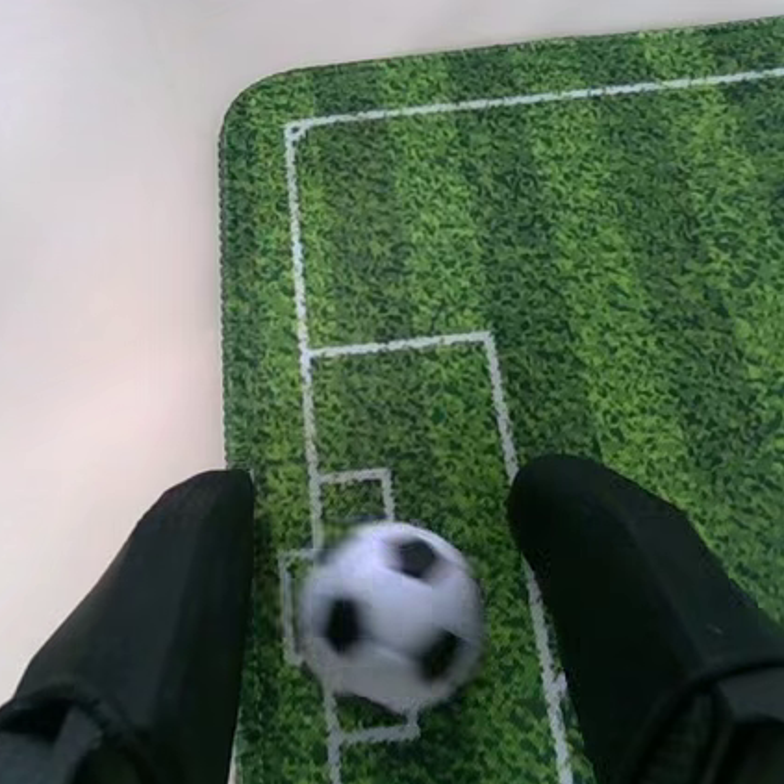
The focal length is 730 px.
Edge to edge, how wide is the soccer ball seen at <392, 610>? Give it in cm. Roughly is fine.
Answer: Around 2 cm
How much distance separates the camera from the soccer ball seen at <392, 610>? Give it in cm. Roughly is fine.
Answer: Around 9 cm
